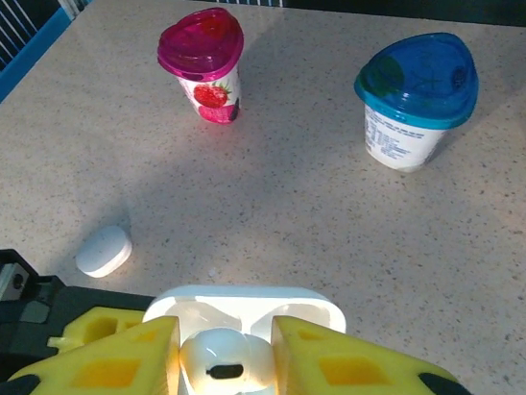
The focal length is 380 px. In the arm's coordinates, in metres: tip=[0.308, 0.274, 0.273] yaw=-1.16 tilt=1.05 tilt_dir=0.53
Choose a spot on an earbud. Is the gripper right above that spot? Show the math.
Earbud: pixel (221, 370)
Where the gripper would land: (225, 335)
Error right in the picture: about 0.000 m
Error up in the picture: about -0.009 m
Picture right, in the arm's axes = (cos(yaw), sin(yaw)) = (cos(-1.16), sin(-1.16)) = (0.399, -0.917)
Picture up, in the arm's axes = (-sin(yaw), cos(yaw)) = (0.917, 0.399)
Move = error right * picture right + error up * picture up = 0.000 * (0.399, -0.917) + (-0.009) * (0.917, 0.399) = (-0.008, -0.004) m
New position = tip + move = (0.308, 0.274) + (-0.008, -0.004) = (0.300, 0.270) m
Length of the move = sqrt((-0.008)^2 + (-0.004)^2) = 0.009 m
Lined up (within 0.02 m)? 0.009 < 0.02, so yes
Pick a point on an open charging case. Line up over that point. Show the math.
Open charging case: pixel (243, 300)
Where the gripper would land: (225, 335)
Error right in the picture: about 0.003 m
Error up in the picture: about 0.013 m
Picture right, in the arm's axes = (cos(yaw), sin(yaw)) = (cos(-1.16), sin(-1.16)) = (0.399, -0.917)
Picture up, in the arm's axes = (-sin(yaw), cos(yaw)) = (0.917, 0.399)
Move = error right * picture right + error up * picture up = 0.003 * (0.399, -0.917) + 0.013 * (0.917, 0.399) = (0.013, 0.002) m
New position = tip + move = (0.308, 0.274) + (0.013, 0.002) = (0.321, 0.276) m
Length of the move = sqrt(0.013^2 + 0.002^2) = 0.013 m
Lined up before moving (within 0.02 m)? 0.013 < 0.02, so yes
